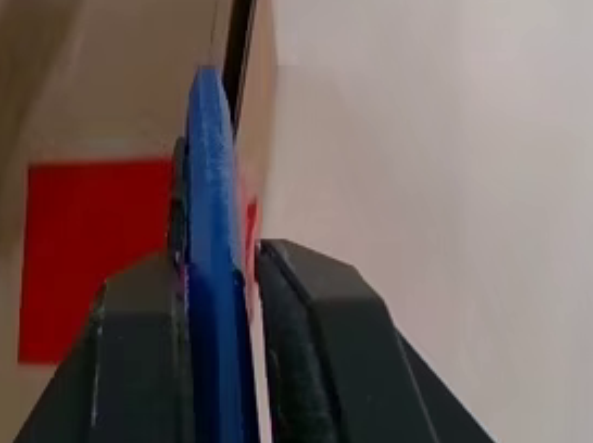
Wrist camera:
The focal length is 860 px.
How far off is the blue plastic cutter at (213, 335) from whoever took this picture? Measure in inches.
3.3
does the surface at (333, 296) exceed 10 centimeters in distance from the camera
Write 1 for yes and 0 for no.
0
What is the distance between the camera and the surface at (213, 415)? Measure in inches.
3.0
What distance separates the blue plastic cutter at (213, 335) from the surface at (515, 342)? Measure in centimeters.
15.3
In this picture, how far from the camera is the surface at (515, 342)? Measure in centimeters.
22.2
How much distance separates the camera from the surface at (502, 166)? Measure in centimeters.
23.3
